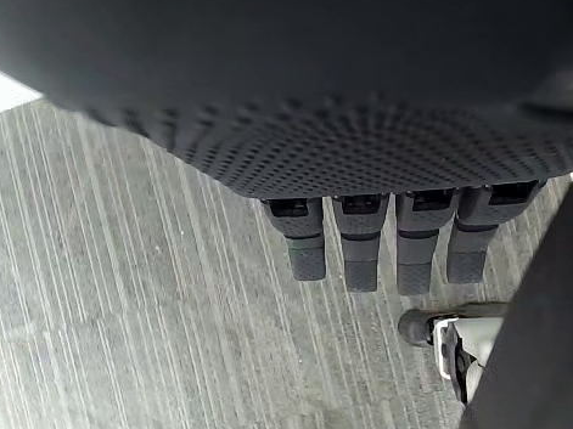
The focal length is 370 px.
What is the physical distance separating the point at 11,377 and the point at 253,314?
18.14 inches

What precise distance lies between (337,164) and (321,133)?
0.49 inches

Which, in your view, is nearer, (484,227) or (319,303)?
(484,227)

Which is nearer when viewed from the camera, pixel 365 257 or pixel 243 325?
pixel 365 257

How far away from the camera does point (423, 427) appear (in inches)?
21.23

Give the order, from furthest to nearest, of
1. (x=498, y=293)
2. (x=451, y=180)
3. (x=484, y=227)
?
1. (x=498, y=293)
2. (x=484, y=227)
3. (x=451, y=180)

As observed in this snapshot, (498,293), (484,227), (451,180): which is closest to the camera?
(451,180)

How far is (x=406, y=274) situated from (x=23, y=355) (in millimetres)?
789

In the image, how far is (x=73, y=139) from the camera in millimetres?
690

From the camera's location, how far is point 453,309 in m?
0.53

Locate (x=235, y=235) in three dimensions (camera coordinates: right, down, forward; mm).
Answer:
(-81, 34, 620)

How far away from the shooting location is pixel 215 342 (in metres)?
0.63

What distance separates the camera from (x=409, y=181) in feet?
0.27

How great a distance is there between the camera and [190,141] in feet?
0.23

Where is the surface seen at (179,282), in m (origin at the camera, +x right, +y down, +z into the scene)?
(-0.174, 0.114, 0.642)

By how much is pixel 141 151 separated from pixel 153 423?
459mm

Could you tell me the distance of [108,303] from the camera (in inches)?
26.48

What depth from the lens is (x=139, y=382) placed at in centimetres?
66.2

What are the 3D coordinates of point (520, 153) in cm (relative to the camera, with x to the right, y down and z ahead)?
(4.5, -1.2, 6.6)

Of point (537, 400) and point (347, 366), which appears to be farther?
point (347, 366)

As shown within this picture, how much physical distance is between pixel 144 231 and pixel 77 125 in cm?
21.7

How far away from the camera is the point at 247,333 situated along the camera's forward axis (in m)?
0.61

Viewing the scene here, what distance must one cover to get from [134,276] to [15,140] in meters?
0.32
